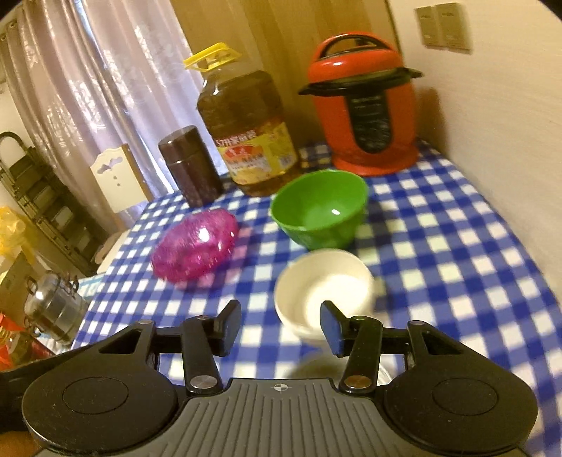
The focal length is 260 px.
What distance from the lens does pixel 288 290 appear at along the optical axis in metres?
0.328

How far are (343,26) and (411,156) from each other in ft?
1.188

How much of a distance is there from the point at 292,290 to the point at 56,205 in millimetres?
2401

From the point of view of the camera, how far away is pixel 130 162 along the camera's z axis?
1.285 meters

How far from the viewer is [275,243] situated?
457mm

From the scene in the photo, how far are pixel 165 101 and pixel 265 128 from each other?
1256 mm

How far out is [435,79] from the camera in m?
0.400

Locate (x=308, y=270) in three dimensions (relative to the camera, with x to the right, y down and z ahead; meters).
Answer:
(0.036, 0.036, 0.344)

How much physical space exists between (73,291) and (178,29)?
145.7 centimetres

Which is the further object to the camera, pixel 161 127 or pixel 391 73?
pixel 161 127

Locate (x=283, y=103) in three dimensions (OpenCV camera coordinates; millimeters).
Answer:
(8, -358, 605)

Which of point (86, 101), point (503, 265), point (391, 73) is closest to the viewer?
point (503, 265)

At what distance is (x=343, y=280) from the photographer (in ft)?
1.137

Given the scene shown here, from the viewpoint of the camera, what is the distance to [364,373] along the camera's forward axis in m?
0.061

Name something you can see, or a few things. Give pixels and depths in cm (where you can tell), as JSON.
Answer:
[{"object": "pink glass bowl", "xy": [195, 250]}, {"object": "green plastic bowl", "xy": [320, 211], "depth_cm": 44.6}, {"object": "metal jar", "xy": [53, 309]}]

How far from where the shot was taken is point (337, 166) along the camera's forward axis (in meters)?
0.563

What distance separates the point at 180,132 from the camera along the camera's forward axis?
579 mm
